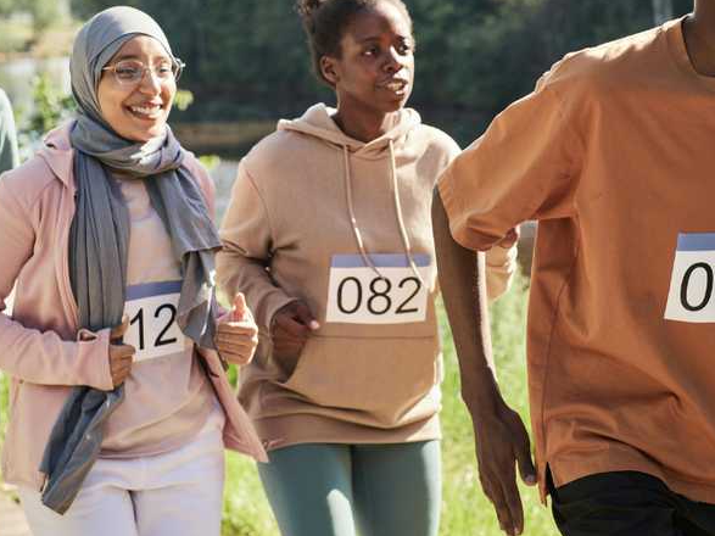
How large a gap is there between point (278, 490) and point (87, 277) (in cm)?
79

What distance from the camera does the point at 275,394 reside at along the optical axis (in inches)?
149

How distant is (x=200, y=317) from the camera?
3293 mm

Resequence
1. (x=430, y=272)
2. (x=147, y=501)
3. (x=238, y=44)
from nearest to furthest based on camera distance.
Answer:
(x=147, y=501) → (x=430, y=272) → (x=238, y=44)

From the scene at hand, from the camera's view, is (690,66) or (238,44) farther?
(238,44)

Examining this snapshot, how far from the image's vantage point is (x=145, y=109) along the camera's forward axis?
3324mm

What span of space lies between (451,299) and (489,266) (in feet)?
2.94

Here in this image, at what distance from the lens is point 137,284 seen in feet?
10.9

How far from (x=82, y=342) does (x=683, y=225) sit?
1.25 metres

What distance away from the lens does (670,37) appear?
281 centimetres

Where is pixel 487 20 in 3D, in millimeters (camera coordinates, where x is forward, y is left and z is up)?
(50000, -4278, 8137)

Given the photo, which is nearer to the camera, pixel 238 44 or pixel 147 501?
pixel 147 501

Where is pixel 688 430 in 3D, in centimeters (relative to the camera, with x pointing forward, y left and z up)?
(280, -61, -30)

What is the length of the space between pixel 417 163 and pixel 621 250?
4.00 feet

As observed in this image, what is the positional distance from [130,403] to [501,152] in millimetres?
979

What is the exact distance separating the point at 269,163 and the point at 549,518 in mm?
2629

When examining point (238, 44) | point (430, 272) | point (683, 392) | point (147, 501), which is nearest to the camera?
point (683, 392)

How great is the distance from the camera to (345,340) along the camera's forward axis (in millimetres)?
3788

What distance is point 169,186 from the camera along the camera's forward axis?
11.1ft

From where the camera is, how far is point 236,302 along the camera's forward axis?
3402mm

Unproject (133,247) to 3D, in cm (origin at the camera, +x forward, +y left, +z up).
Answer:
(332, 48, 4)

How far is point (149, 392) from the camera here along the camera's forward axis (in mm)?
3297

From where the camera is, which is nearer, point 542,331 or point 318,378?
point 542,331
